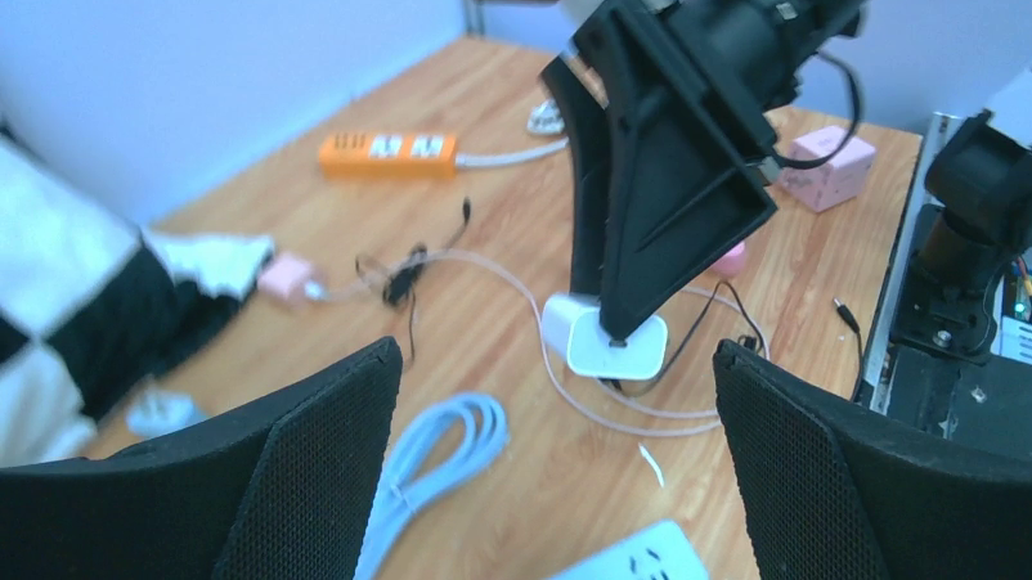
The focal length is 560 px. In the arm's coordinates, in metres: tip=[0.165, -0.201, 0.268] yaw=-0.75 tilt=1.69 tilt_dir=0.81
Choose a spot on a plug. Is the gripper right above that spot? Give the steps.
Plug: pixel (605, 345)
Where the gripper would land: below the image
Gap right in the image ≈ 0.014 m
Gap up in the image ≈ 0.046 m
Image right, in the arm's axes = (cos(yaw), sin(yaw)) = (cos(-0.75), sin(-0.75)) = (0.732, -0.682)
Image up, in the arm's axes = (-sin(yaw), cos(yaw)) = (0.682, 0.732)
Move = gap right · image right + gap up · image up = 0.014 · (0.732, -0.682) + 0.046 · (0.682, 0.732) = (0.042, 0.024) m
Goal = tip + move = (0.165, -0.201) + (0.042, 0.024) = (0.207, -0.177) m
Distance to move = √(0.042² + 0.024²) = 0.048 m
Lined up (within 0.02 m)? 0.048 ≥ 0.02, so no
